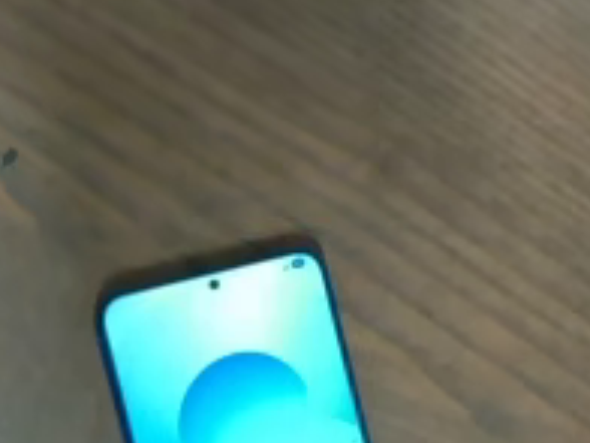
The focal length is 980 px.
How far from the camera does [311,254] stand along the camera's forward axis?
31.9cm

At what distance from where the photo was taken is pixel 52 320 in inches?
11.81

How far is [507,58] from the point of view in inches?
14.35

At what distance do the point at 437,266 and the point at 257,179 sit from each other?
0.072m

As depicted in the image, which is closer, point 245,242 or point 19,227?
point 19,227

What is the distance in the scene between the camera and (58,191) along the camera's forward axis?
30.6 cm

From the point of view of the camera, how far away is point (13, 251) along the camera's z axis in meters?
0.299

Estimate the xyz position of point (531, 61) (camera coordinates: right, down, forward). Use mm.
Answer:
(90, -60, 368)

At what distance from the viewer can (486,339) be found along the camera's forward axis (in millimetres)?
347

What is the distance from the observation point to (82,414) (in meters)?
0.299

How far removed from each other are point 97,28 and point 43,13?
1.6 cm

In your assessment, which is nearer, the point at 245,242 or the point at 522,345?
the point at 245,242

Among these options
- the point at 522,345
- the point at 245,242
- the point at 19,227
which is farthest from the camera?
the point at 522,345

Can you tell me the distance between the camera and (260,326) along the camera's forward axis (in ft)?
1.015

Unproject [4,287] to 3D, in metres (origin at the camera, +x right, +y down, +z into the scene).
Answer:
(-0.085, 0.020, 0.297)

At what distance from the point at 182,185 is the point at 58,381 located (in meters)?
0.072

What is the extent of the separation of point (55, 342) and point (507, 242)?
16.2cm

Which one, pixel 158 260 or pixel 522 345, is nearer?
pixel 158 260

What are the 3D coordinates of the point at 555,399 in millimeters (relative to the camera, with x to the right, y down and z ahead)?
(97, 66, 352)

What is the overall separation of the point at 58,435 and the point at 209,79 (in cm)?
12.1

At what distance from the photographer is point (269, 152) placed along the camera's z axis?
0.329 metres

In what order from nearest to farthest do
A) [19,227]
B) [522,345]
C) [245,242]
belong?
[19,227] → [245,242] → [522,345]

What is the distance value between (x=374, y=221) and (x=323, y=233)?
20 millimetres
